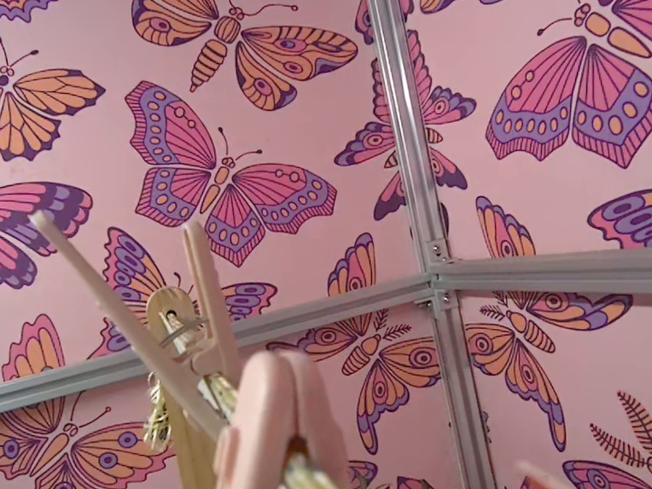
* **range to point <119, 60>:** 72.2 cm
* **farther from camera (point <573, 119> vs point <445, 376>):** Point <445, 376>
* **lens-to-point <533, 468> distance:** 68.9 cm
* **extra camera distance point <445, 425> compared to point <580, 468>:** 18.5 cm
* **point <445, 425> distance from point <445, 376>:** 6.5 cm
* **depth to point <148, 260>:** 71.3 cm
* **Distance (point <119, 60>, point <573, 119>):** 52.6 cm
